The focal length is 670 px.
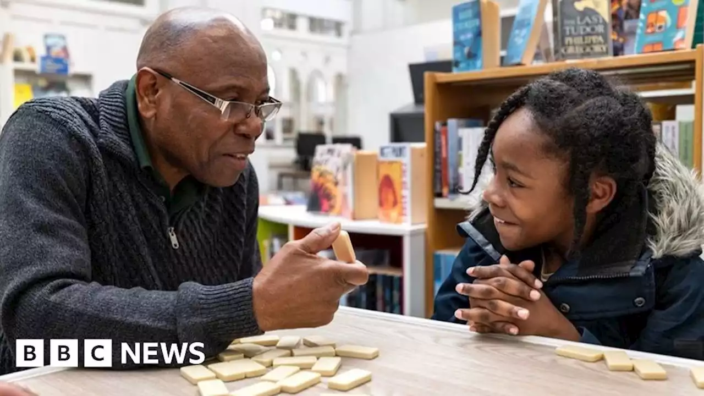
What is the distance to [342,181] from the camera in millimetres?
2756

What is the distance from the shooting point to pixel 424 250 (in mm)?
2553

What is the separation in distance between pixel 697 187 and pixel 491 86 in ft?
4.65

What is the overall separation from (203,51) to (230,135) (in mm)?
156

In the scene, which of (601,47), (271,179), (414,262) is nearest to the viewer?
(601,47)

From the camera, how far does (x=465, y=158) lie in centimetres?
249

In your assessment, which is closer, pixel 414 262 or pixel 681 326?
pixel 681 326

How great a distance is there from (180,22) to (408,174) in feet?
4.79

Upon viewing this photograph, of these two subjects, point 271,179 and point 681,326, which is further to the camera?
point 271,179

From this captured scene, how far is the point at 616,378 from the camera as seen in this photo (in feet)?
2.86

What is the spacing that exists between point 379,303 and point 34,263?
1.84 metres

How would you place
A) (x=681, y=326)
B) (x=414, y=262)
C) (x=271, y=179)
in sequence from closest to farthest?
1. (x=681, y=326)
2. (x=414, y=262)
3. (x=271, y=179)

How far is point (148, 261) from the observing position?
121 centimetres

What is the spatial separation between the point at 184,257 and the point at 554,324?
693 mm

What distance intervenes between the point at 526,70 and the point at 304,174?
10.8 feet

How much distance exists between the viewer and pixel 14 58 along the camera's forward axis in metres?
3.99

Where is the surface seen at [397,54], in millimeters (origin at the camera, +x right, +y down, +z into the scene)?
(391, -1224, 5711)

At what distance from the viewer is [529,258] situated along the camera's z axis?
4.17 feet

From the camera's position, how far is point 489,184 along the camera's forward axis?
4.07ft

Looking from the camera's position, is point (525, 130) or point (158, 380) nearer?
point (158, 380)

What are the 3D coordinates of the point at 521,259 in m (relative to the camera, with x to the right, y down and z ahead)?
(0.32, 0.12, 1.26)

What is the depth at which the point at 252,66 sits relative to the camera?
1.22 m

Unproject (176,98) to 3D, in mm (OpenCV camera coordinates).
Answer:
(-318, -181, 1217)
